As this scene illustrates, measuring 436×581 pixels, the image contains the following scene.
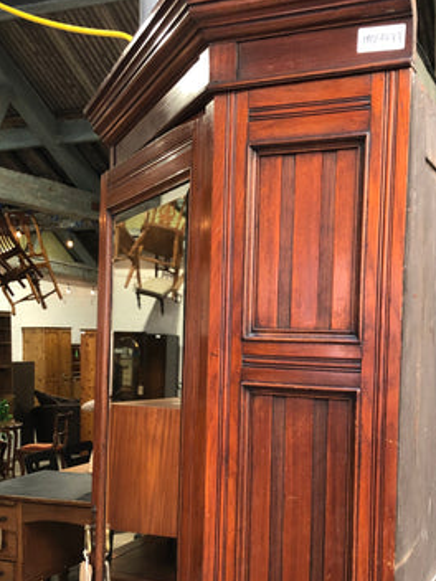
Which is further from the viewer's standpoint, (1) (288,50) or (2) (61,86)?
(2) (61,86)

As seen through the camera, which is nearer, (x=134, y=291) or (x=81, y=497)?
(x=134, y=291)

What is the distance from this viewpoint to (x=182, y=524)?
49.4 inches

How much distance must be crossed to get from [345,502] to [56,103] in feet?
24.9

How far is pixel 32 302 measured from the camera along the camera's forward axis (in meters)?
15.3

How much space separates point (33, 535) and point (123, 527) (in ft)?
10.2

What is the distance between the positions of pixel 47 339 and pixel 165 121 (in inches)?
481

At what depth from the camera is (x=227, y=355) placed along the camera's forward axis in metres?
1.17

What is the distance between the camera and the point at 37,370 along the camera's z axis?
1316 cm

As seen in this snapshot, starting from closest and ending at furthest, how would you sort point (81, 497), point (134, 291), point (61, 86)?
point (134, 291)
point (81, 497)
point (61, 86)

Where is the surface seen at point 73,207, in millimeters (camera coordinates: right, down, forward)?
(-1570, -891, 7722)

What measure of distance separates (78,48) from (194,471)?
22.1ft

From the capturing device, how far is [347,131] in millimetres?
1113

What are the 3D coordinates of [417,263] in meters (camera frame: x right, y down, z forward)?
(0.33, -0.04, 1.13)

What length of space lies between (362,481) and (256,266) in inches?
15.5

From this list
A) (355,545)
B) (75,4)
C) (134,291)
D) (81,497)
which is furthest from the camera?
(75,4)

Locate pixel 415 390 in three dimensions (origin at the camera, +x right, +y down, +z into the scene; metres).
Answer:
(0.33, 0.17, 1.13)

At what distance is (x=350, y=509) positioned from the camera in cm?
107

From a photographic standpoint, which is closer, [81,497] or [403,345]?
[403,345]

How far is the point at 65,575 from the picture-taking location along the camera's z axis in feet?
16.5

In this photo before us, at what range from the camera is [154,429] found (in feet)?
5.12

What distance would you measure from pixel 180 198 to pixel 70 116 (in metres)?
7.14

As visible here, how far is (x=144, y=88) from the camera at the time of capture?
5.07 feet
